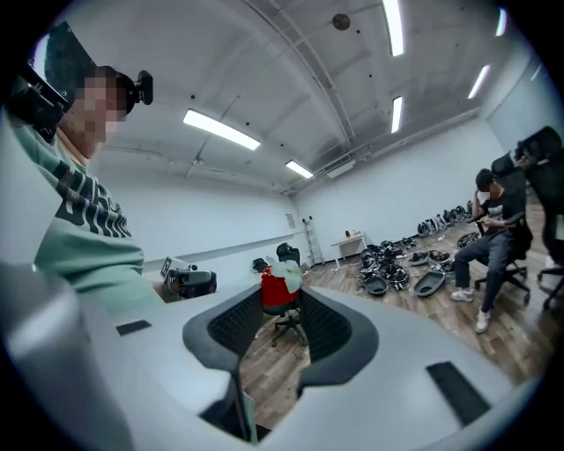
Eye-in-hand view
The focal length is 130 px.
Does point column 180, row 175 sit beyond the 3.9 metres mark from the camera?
No.
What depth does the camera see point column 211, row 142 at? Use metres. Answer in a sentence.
The camera's distance to point column 211, row 142 comes out to 2.09 metres.
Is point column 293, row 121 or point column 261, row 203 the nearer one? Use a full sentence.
Of point column 293, row 121 and point column 261, row 203, the lower depth value goes to point column 293, row 121.
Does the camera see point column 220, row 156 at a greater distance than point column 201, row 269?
Yes.
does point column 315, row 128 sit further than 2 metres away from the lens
Yes.
